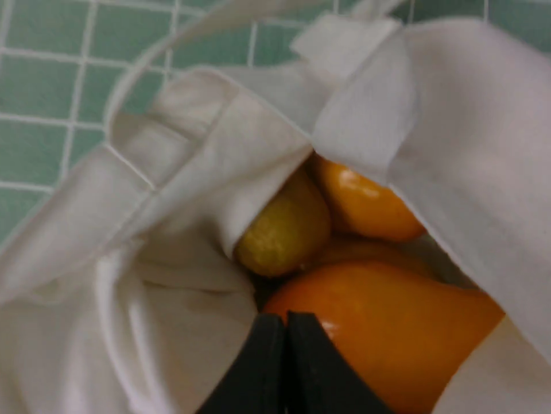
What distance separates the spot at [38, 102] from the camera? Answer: 0.296 m
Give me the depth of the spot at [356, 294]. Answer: 0.226 m
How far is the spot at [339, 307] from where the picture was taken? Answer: 0.223 m
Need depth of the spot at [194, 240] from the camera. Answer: 0.256 m
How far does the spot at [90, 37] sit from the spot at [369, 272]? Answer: 0.206 m
